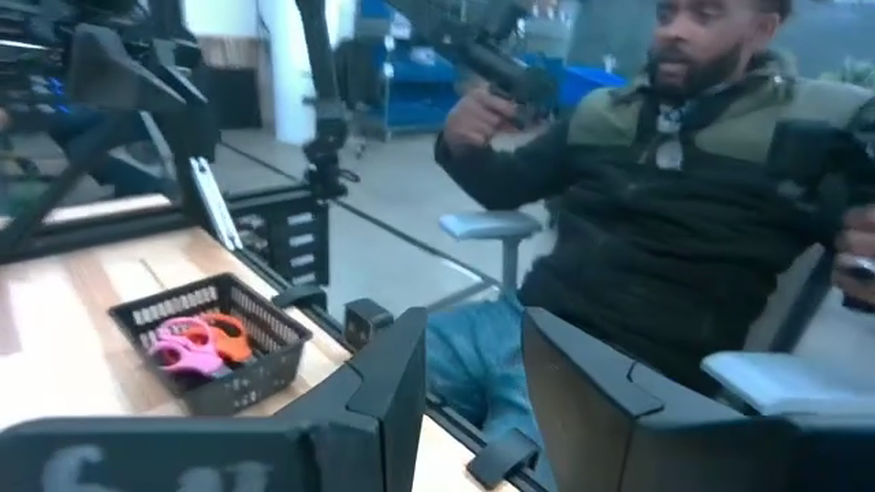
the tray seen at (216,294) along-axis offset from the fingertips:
12.5 inches
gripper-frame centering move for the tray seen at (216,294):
Left 9.6 inches; down 5.7 inches
